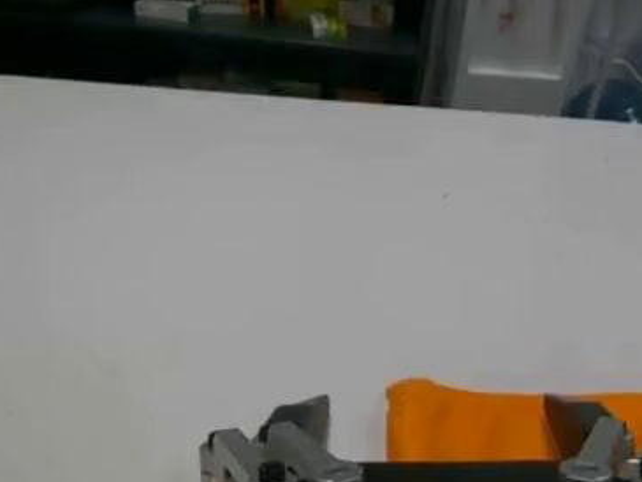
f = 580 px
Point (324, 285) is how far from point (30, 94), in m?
It's about 0.287 metres.
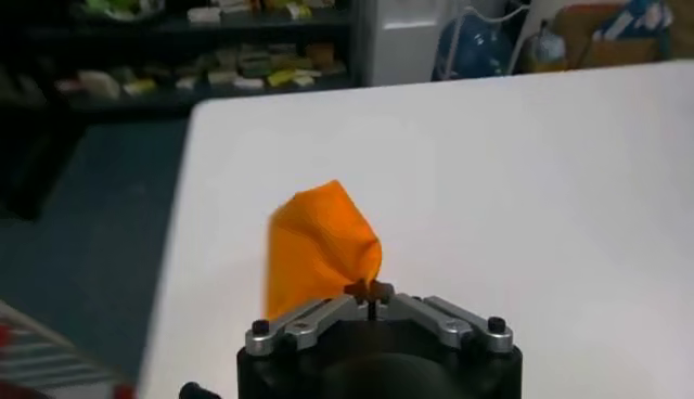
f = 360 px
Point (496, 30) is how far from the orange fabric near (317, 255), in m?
It's about 1.825 metres.
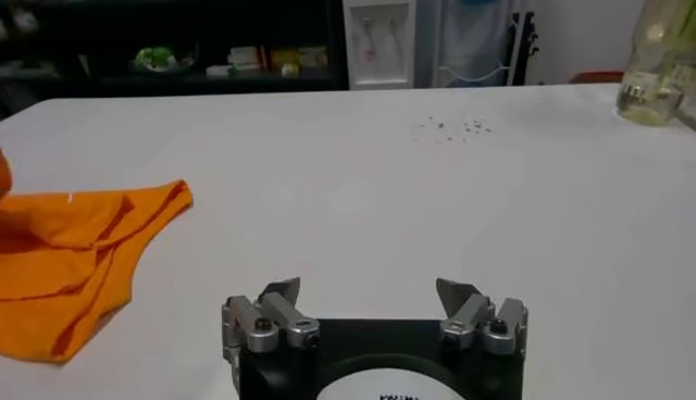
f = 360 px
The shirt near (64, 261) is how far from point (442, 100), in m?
It's about 0.579 metres.
